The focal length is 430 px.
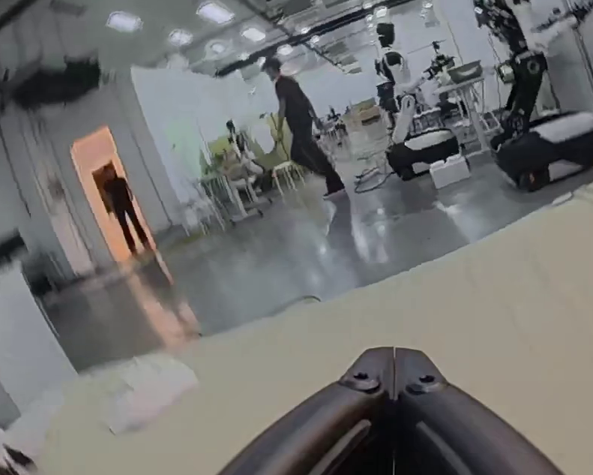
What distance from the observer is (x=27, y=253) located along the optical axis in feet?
22.102

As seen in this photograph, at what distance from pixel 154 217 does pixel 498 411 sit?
24.010 feet

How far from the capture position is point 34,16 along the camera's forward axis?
226.83 inches

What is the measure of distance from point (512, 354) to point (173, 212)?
7093 millimetres

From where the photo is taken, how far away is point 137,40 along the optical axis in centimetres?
678.1

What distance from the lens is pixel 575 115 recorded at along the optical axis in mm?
2130

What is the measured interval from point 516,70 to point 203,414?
96.77 inches

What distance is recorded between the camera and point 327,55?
6787mm

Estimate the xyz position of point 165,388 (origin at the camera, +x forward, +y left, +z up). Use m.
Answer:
(0.893, 0.296, -0.331)

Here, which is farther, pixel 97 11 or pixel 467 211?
pixel 97 11

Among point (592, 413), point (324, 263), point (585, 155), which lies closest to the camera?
point (592, 413)

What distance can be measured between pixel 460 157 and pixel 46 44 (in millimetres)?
6740

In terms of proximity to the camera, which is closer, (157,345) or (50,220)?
(157,345)

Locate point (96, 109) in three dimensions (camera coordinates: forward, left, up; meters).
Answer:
(6.841, 3.604, 2.054)

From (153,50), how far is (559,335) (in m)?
7.867

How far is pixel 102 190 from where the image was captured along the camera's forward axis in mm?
7108

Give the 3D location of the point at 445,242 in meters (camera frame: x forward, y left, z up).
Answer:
(2.285, -0.828, -0.042)

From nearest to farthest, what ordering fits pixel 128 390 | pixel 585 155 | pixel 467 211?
pixel 128 390 < pixel 585 155 < pixel 467 211

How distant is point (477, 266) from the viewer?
2.679 ft

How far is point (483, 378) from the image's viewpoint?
1.696 ft

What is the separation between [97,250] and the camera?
727.4 cm

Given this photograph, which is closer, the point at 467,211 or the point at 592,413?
the point at 592,413

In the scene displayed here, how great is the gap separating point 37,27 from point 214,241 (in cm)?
479.5
